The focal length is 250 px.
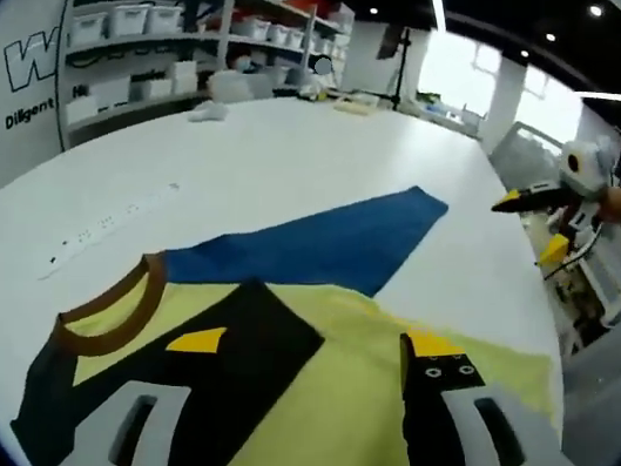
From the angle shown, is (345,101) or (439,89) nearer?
(345,101)

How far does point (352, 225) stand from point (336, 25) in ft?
16.013

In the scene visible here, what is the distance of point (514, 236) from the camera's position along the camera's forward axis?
36.2 centimetres

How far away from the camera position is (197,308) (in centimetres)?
18.8

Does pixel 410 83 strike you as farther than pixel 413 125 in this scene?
Yes

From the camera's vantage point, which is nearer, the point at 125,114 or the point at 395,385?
the point at 395,385

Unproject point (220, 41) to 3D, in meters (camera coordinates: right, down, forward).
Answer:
(-0.846, -1.723, 1.663)

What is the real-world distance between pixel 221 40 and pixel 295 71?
160.2 cm

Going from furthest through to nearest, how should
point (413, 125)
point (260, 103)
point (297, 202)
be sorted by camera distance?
point (413, 125) → point (260, 103) → point (297, 202)

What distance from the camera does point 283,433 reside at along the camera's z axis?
4.76 inches

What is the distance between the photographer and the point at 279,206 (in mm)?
339

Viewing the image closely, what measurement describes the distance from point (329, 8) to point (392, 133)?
461.4cm

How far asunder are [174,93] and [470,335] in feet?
7.926

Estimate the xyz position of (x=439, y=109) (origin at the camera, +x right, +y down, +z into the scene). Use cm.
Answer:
(185.0, -176.3, 292.1)

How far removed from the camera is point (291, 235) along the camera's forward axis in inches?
11.24

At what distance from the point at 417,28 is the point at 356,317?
246.35 inches

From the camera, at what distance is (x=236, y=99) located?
1098 mm

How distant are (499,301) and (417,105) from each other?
334.9 centimetres

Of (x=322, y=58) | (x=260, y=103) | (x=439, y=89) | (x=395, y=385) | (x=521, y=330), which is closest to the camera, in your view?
(x=395, y=385)

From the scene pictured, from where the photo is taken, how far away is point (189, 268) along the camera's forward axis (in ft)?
0.719

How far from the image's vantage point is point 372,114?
1.188 metres

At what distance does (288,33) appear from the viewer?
2.421 metres

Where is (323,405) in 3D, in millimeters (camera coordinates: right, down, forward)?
(8, 118, 141)
